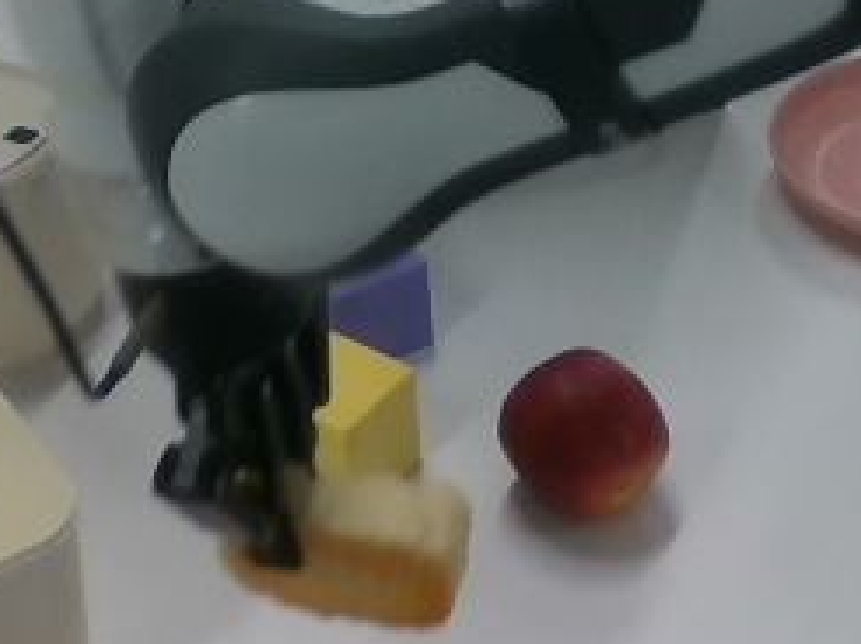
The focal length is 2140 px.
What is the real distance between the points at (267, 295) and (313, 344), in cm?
10.6
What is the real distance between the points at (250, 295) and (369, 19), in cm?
20.9
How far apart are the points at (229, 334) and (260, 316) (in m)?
0.014
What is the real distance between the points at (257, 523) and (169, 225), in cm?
15.4
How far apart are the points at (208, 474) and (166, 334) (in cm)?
5.6
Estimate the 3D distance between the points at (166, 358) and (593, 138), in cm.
26.3
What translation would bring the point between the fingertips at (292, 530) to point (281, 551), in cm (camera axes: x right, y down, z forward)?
-0.5, 0.3, -2.7
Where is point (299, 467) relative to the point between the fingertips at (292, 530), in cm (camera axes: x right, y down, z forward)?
0.3, -2.8, -0.4
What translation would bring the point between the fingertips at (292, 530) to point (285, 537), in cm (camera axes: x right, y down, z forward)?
-0.3, -0.3, -2.9
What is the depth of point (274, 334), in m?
0.823
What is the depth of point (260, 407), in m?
0.852
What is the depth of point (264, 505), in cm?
87.6
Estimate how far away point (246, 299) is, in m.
0.809
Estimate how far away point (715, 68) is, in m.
0.606
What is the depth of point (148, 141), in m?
0.661
